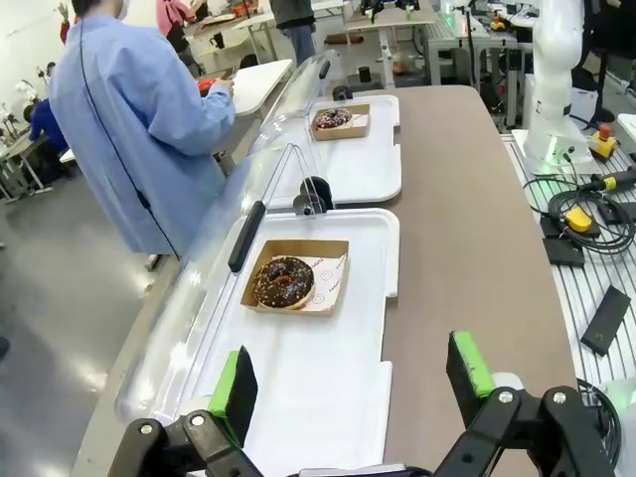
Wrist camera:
Q1. Depth to pixel (506, 220), please. Give it in mm. Just the number.
A1. 609

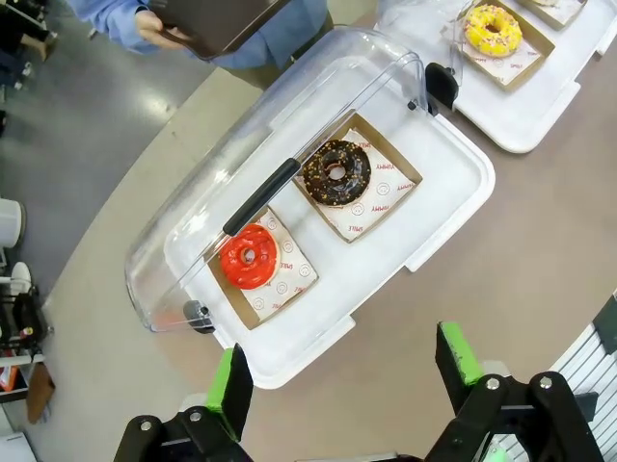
Q2. Depth to pixel (583, 165), please. Give it in mm. Just the number.
A2. 430

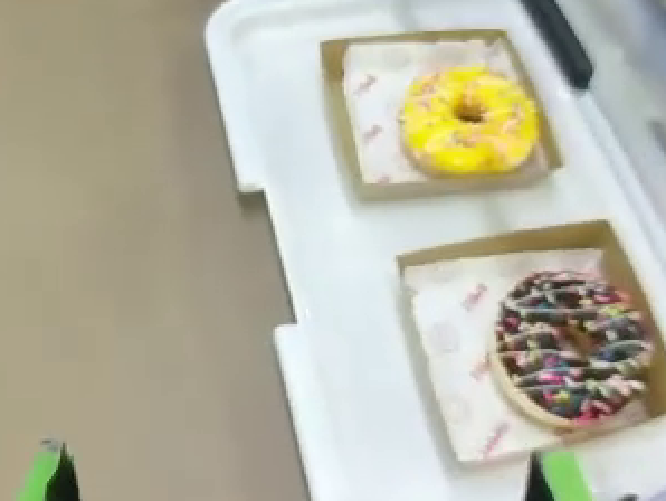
Q3. Depth to pixel (501, 12), please. Give it in mm. Just the number.
A3. 632

